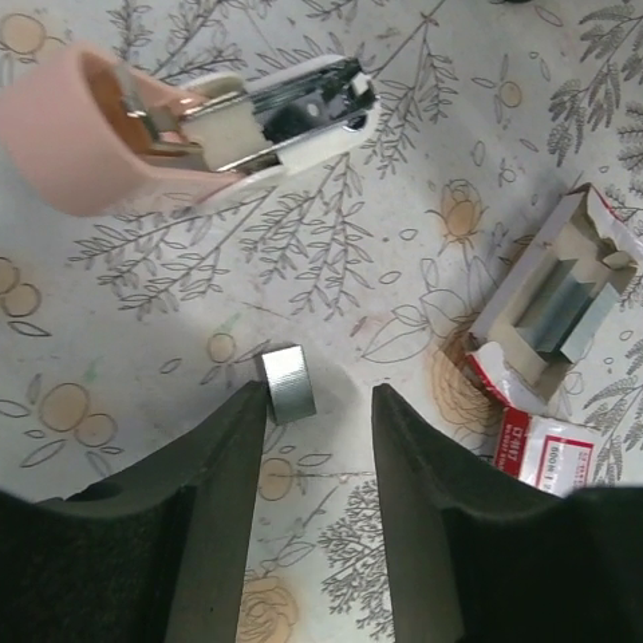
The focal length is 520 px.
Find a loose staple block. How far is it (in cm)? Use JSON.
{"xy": [288, 382], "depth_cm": 15.2}
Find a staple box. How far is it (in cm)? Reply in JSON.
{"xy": [560, 302], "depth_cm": 18.5}
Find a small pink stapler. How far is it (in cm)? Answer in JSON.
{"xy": [178, 121], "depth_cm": 12.0}
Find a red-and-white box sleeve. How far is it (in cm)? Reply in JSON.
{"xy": [553, 449], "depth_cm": 16.6}
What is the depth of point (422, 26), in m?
0.169
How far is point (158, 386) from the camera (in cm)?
14.3
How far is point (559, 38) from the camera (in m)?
0.188
